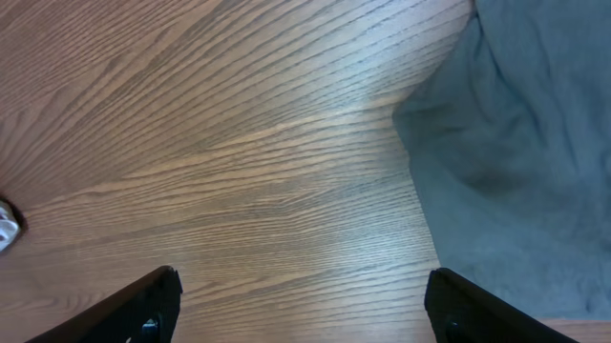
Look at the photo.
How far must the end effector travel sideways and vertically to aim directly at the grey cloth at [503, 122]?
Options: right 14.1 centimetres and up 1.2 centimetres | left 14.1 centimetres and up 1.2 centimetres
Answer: right 14.1 centimetres and up 1.2 centimetres
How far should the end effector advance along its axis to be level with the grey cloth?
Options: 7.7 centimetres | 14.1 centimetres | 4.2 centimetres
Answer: 14.1 centimetres
